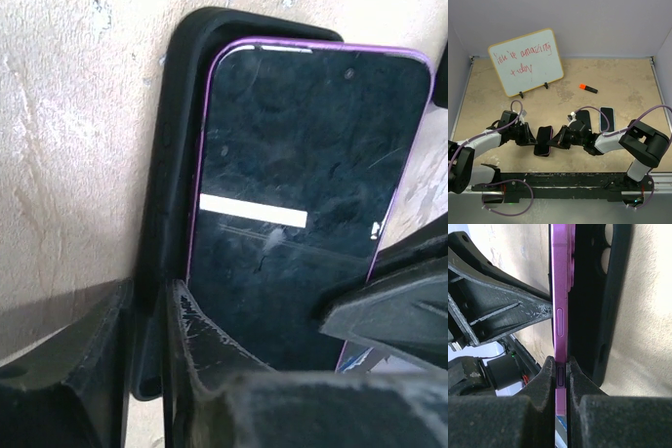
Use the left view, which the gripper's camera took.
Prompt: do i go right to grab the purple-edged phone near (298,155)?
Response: Yes

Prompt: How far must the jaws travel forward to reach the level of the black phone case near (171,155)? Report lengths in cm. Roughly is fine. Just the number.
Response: 2

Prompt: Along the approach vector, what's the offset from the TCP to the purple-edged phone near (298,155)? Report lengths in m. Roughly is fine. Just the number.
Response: 0.02

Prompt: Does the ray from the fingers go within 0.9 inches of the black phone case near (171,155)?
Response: No

